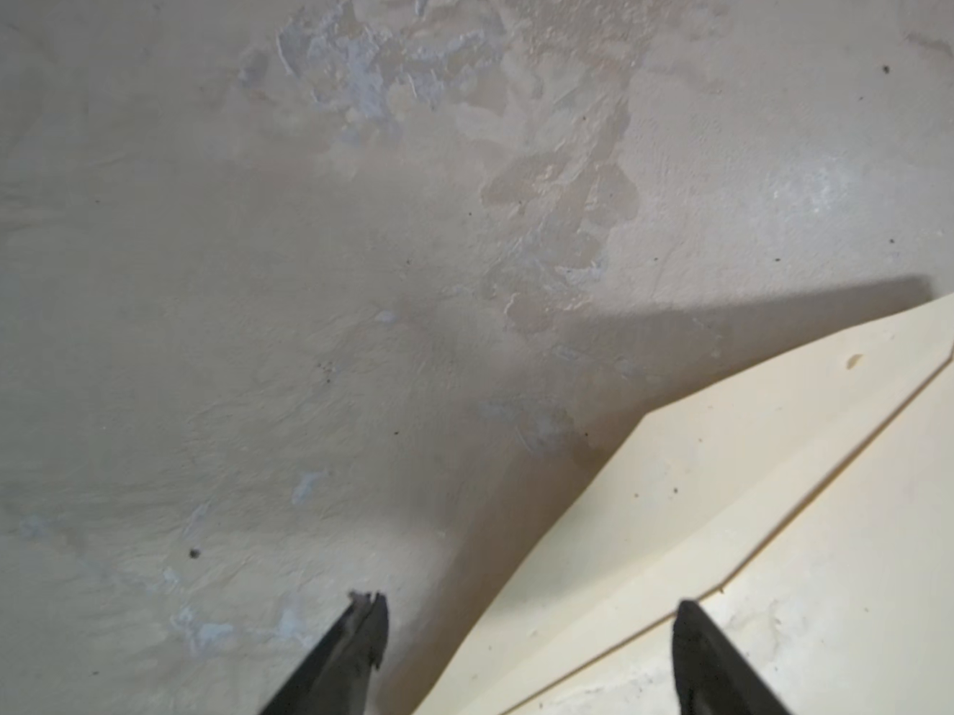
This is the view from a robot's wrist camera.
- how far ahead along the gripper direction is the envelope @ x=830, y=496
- About 5.6 centimetres along the axis.
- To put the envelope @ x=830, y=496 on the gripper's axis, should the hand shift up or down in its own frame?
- Move the gripper down.
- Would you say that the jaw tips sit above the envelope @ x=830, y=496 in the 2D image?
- No.
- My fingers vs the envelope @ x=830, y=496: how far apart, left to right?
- Approximately 9.8 centimetres right.
